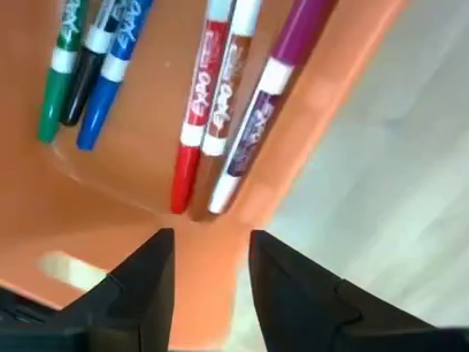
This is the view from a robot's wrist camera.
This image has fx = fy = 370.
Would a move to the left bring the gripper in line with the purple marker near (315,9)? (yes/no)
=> no
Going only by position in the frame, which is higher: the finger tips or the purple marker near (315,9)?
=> In the frame, the purple marker near (315,9) appears higher than the finger tips.
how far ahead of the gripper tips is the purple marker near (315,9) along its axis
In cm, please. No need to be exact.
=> The purple marker near (315,9): 5 centimeters.
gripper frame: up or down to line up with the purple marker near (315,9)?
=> Move the gripper up.
